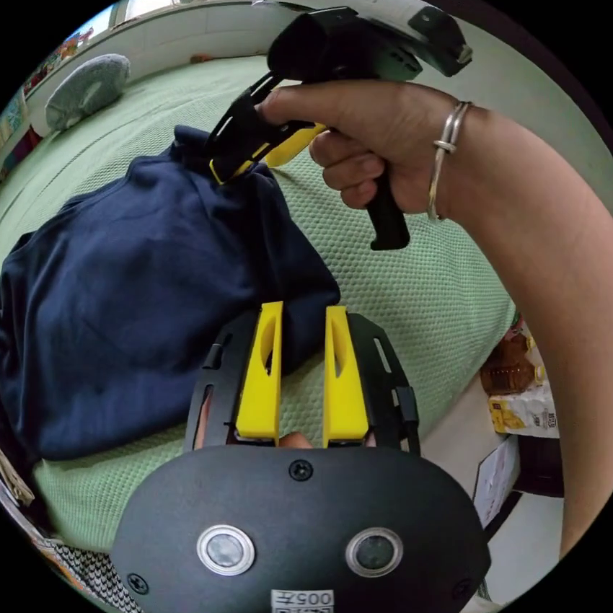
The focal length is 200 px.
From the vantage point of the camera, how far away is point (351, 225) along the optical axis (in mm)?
236

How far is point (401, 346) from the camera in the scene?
212 millimetres

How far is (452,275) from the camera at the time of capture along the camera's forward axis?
0.267 metres

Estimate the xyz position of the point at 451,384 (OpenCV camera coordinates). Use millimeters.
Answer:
(208, 109, 232)

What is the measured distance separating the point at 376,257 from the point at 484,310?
0.799ft

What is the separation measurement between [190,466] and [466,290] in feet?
1.251

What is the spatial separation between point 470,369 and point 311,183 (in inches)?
14.85

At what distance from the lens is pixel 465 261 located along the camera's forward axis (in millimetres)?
289

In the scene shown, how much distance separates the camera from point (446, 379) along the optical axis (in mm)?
227

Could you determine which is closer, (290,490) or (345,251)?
(290,490)

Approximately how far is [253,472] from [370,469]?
0.107 ft

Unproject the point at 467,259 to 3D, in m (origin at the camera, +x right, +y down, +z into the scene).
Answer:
(0.290, -0.089, 0.292)

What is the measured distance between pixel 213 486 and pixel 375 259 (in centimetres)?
24.6

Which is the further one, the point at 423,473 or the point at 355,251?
the point at 355,251

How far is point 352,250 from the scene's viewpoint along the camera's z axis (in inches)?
8.93

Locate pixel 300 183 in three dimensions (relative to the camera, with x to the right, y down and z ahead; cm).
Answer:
(-0.8, -16.1, 23.8)

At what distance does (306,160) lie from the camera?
0.251 metres

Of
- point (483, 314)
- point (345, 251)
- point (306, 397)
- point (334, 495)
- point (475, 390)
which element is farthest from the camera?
point (475, 390)

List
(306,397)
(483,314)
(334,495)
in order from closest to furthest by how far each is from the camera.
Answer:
1. (334,495)
2. (306,397)
3. (483,314)

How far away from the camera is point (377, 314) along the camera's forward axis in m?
0.215

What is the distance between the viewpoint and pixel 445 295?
0.826 feet

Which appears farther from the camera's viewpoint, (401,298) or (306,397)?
(401,298)
